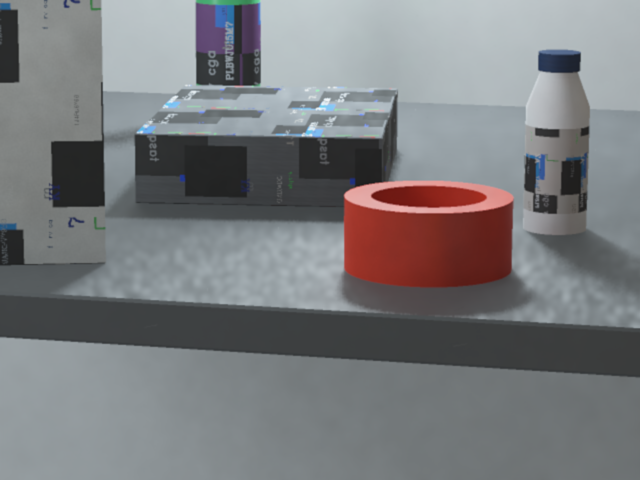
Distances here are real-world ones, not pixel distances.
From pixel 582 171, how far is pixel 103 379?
2.891ft

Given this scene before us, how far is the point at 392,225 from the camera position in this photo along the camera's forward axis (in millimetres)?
1329

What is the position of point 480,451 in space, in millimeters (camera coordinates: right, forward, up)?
(165, 2165, -218)

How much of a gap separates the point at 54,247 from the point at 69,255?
1.1cm

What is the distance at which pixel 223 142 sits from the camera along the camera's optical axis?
1578mm

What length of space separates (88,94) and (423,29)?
771mm

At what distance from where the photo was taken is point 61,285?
1.332m

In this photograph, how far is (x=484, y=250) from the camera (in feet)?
4.390

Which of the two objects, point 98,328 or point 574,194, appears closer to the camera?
point 98,328

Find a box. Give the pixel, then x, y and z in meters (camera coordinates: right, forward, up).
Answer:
(266,145), at (-0.040, 1.576, 0.071)

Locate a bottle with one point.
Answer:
(556, 147)

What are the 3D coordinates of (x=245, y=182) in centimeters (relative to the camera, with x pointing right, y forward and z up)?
(-5.6, 158.4, 4.3)

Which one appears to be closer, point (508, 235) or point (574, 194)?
point (508, 235)

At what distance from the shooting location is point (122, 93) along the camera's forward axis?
7.073ft

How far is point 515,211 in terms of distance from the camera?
157.0 centimetres

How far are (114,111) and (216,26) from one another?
0.587 ft

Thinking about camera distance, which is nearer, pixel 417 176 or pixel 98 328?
pixel 98 328

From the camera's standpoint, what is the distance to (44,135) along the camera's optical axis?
53.96 inches

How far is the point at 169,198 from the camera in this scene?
159.1 centimetres
